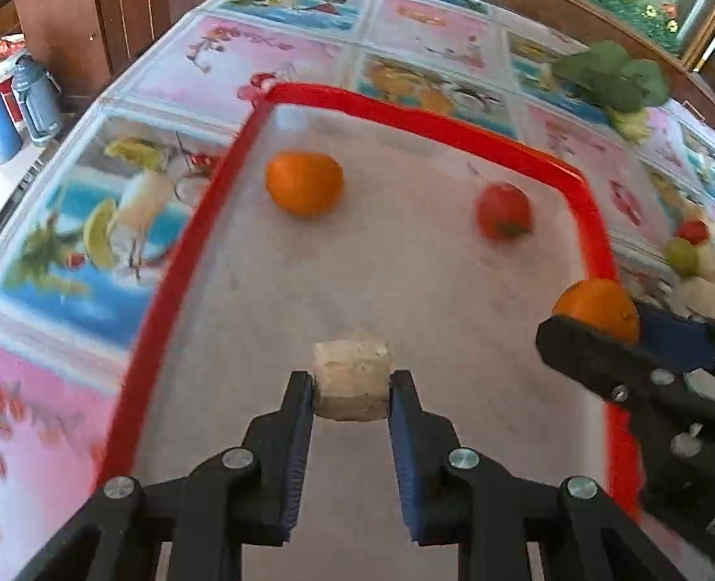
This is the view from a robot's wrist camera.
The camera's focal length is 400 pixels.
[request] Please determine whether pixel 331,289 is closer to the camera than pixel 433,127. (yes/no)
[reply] yes
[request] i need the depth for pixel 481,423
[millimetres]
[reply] 155 mm
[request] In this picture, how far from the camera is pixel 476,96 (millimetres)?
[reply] 283 mm
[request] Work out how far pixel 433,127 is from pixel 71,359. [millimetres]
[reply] 217 mm
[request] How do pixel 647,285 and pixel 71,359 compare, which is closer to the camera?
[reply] pixel 71,359
